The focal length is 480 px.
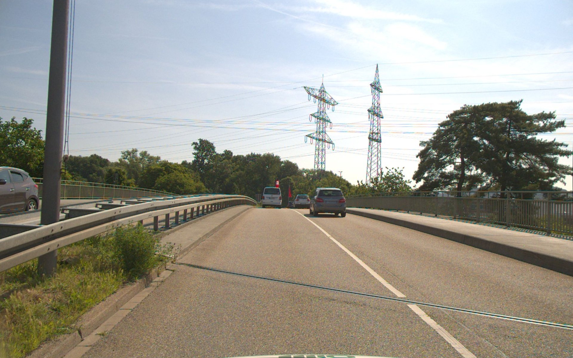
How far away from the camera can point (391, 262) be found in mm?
9291

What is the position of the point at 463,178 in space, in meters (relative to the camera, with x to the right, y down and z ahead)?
(13.39, 0.17, 37.44)

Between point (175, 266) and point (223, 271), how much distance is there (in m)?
0.87

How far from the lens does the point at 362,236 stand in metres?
14.5

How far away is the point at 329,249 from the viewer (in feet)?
36.4

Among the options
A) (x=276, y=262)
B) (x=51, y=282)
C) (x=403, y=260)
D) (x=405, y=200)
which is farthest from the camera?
(x=405, y=200)

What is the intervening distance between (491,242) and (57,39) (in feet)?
33.5

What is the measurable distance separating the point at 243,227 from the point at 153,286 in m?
9.59

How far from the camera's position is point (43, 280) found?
5444 mm

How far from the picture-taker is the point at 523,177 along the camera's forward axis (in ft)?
113

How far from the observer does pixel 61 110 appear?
5.70m

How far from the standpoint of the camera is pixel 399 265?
358 inches

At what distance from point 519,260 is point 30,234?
8.99 m

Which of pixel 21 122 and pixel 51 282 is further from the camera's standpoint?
pixel 21 122

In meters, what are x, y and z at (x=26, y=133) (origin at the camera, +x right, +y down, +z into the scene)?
(-18.09, -2.77, 32.92)

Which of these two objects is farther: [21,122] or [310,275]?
[21,122]

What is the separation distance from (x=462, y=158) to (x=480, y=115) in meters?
3.34

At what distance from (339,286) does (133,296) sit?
279 cm

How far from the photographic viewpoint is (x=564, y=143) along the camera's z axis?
119ft

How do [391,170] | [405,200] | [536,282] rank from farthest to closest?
[391,170] > [405,200] > [536,282]

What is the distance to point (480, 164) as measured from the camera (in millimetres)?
34843

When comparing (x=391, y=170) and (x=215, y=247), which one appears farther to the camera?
(x=391, y=170)

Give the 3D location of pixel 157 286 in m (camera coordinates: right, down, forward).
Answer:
(-1.83, 1.43, 6.58)
